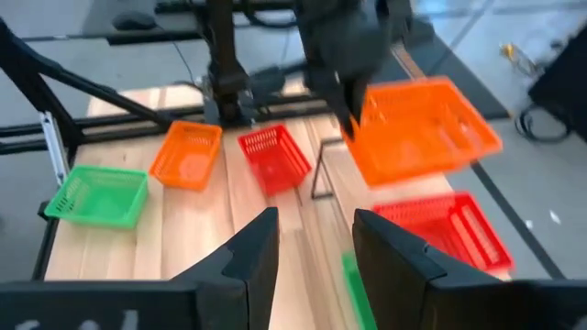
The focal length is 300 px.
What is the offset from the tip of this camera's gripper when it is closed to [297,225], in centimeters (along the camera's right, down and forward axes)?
(0.4, 10.0, 49.6)

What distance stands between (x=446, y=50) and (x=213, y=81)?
8.649ft

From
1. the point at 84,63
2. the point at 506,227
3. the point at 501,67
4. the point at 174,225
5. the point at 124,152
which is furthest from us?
the point at 501,67

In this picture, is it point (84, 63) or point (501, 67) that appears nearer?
point (84, 63)

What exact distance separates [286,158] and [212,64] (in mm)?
260

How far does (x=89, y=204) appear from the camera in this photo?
60.5 centimetres

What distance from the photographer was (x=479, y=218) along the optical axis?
0.425 m

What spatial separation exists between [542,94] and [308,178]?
240.0 cm

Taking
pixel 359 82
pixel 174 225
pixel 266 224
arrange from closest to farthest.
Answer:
pixel 266 224 < pixel 359 82 < pixel 174 225

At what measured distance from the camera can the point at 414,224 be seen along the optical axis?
47.5cm

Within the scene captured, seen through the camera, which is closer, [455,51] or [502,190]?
[502,190]

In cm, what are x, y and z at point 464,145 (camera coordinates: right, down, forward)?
(21.1, -2.6, 35.6)

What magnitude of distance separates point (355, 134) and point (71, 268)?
54.8cm

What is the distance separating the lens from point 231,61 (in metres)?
0.608

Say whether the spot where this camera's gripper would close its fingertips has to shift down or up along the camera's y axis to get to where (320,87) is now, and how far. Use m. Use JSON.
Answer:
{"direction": "up", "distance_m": 0.096}

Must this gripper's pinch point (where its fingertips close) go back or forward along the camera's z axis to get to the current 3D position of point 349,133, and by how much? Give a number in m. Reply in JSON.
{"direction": "forward", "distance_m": 0.223}

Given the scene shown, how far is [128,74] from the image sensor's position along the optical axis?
6.743ft

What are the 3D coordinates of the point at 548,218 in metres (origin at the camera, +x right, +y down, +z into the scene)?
(1.426, 0.287, 1.622)

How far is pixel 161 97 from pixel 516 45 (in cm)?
326.4

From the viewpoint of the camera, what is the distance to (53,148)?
0.613 metres

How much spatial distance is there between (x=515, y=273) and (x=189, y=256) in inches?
62.17

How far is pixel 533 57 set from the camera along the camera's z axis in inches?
103.16

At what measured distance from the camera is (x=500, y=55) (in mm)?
2613

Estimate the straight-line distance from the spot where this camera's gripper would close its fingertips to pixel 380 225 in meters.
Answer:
0.026

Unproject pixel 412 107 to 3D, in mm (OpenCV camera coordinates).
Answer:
(157, -76, 381)

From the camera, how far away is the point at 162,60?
217.4 centimetres

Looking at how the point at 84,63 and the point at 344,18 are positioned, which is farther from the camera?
the point at 84,63
